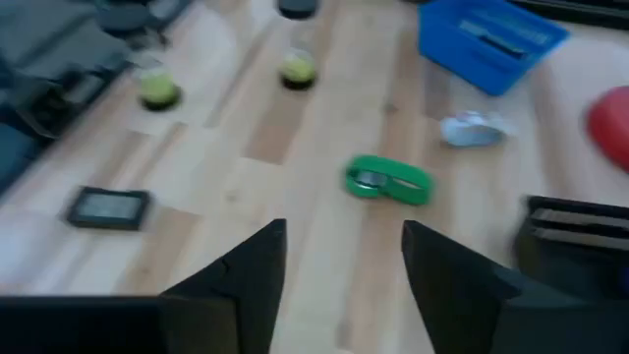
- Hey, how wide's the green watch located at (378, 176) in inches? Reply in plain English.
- Probably around 1.4 inches.
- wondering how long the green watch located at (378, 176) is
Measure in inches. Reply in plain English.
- About 3.1 inches.
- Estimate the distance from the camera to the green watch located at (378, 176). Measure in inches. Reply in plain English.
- It's 11.6 inches away.
